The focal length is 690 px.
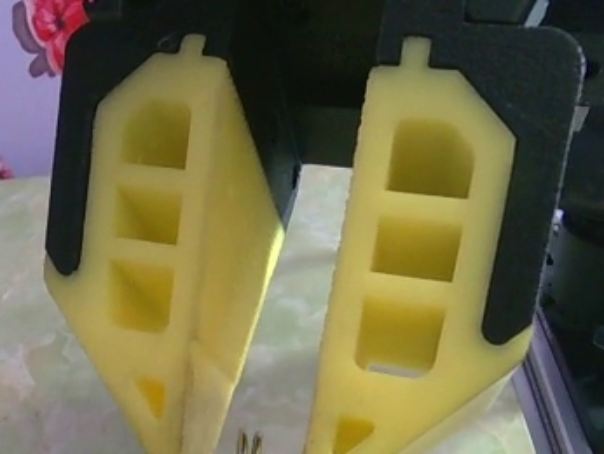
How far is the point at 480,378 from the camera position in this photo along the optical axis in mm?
89

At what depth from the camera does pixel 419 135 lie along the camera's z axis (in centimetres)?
9.4

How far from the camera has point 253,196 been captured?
0.401 ft

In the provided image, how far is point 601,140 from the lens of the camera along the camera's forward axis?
32.9 centimetres

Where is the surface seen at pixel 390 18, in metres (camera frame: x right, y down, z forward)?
(0.011, -0.027, 0.094)

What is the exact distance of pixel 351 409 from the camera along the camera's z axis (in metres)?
0.091

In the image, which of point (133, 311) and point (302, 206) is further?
point (302, 206)

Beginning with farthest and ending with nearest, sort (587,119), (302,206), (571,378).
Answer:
(302,206)
(571,378)
(587,119)

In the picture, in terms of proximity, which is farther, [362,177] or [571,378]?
[571,378]

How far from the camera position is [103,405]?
381 mm

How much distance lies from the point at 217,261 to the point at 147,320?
0.014m

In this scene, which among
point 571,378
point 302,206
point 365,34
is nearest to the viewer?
point 365,34

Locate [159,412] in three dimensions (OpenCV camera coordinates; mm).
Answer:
(-21, 27, 96)

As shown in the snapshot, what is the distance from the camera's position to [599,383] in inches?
14.25

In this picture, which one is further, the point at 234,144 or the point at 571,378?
the point at 571,378

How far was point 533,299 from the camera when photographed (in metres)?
0.089

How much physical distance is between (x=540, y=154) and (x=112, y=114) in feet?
0.194

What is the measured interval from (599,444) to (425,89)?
298 millimetres

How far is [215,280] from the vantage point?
4.11 inches

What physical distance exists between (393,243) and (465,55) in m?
0.025

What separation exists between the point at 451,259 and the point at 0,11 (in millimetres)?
675

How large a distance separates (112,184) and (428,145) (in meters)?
0.045

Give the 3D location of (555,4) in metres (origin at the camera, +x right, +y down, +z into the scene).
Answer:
(0.040, -0.035, 0.117)
